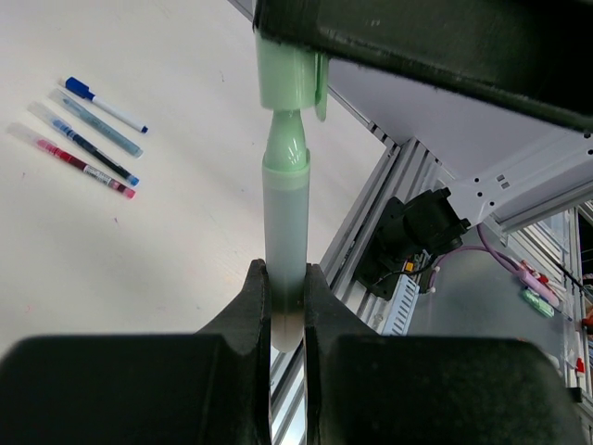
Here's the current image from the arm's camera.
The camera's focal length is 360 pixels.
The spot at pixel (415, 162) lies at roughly 75.6 centimeters from the camera.
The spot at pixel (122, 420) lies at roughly 3.3 centimeters from the camera.
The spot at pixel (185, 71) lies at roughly 54.5 centimeters from the camera.
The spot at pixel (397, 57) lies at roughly 8.3 centimeters from the camera.
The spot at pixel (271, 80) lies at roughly 8.8 centimeters from the camera.
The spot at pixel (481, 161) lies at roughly 76.7 centimeters from the camera.
